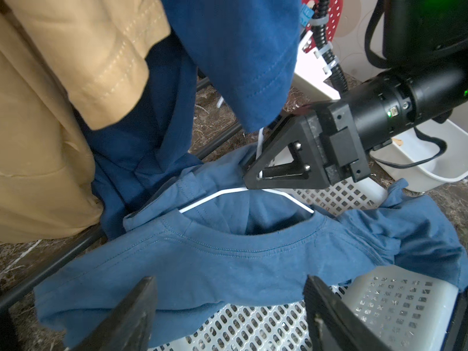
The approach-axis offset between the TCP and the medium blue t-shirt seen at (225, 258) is 9 centimeters.
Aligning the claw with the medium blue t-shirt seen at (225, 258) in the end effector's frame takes 1 centimeter left and 9 centimeters down.
